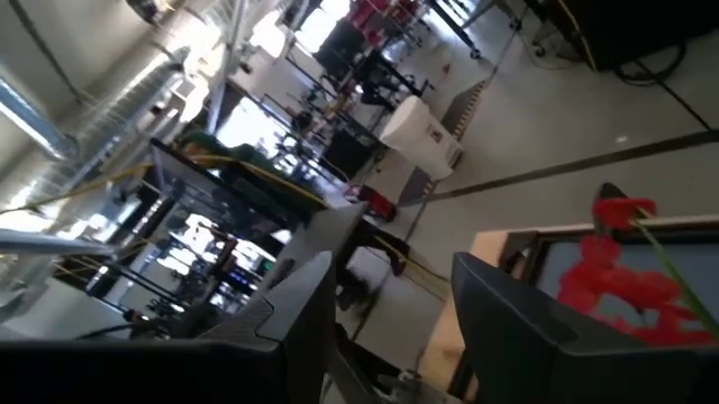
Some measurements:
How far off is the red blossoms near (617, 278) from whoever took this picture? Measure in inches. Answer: The red blossoms near (617, 278) sits about 6.9 inches away.
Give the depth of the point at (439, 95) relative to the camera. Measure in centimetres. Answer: Roughly 423.3 centimetres.
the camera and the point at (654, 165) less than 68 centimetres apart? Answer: No.
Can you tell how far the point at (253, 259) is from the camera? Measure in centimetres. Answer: 342.5 centimetres or so.
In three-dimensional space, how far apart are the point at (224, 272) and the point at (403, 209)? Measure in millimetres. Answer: I get 1736 millimetres.
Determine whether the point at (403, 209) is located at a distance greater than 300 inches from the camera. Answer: No.
